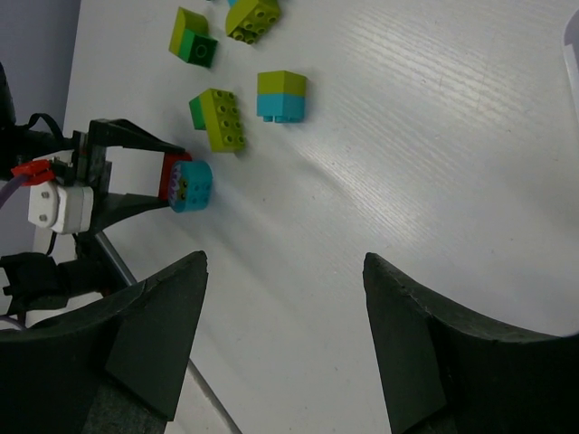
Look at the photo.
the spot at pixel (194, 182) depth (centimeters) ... 40.6
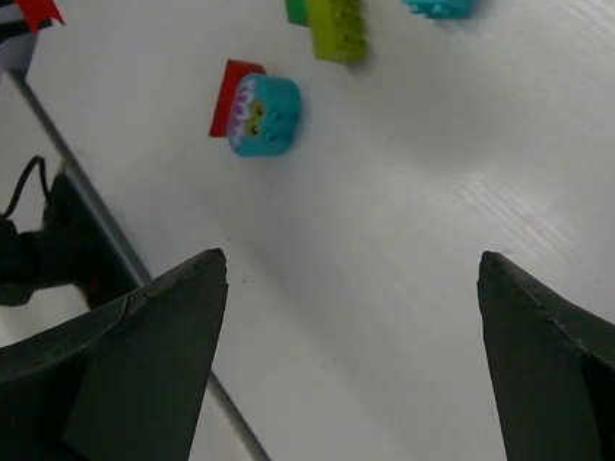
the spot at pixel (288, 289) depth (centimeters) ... 45.7
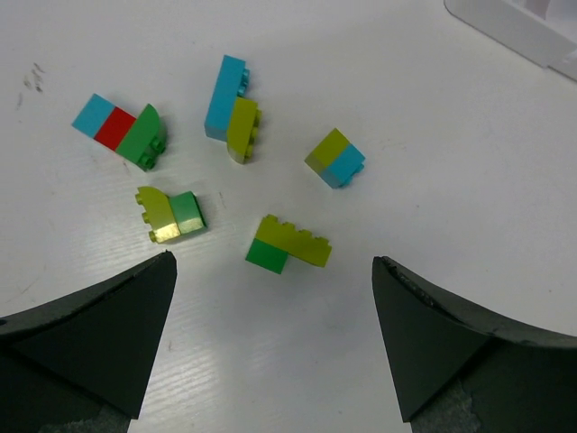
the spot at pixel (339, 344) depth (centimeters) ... 32.2
